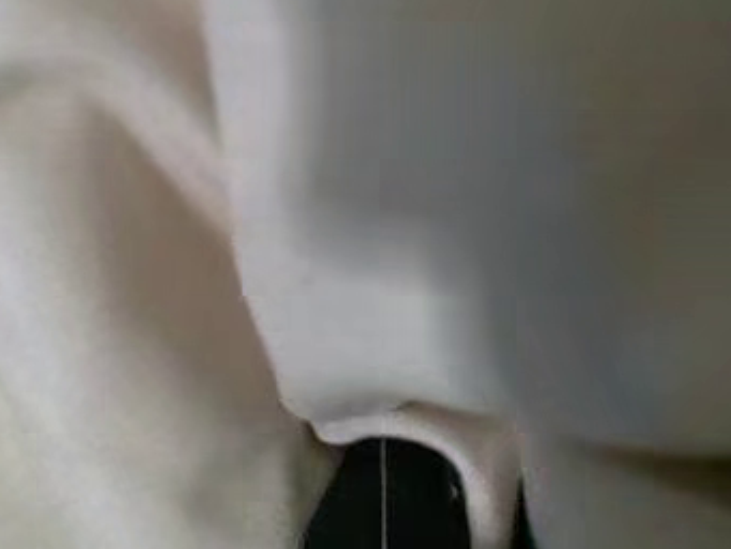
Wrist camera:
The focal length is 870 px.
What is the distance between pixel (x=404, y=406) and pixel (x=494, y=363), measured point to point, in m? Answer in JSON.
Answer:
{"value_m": 0.009}
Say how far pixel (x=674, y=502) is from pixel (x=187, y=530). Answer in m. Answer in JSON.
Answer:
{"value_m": 0.044}
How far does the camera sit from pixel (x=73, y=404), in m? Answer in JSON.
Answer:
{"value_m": 0.083}
